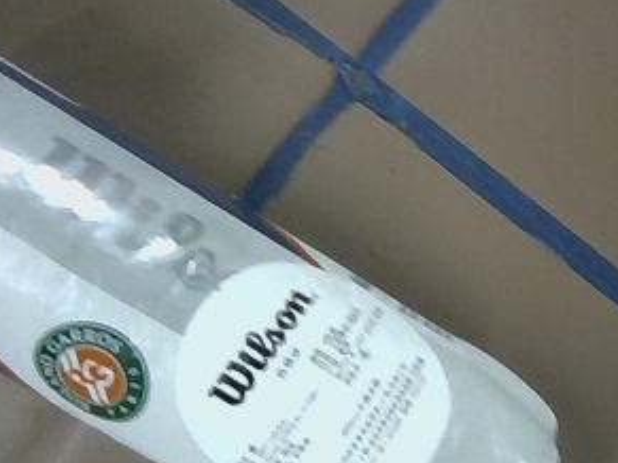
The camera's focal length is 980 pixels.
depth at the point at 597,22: 324 mm.
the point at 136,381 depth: 250 mm.
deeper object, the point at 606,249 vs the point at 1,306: The point at 606,249.
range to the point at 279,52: 326 mm.
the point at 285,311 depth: 253 mm.
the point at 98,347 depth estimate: 250 mm.
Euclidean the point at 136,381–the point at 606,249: 162 mm.
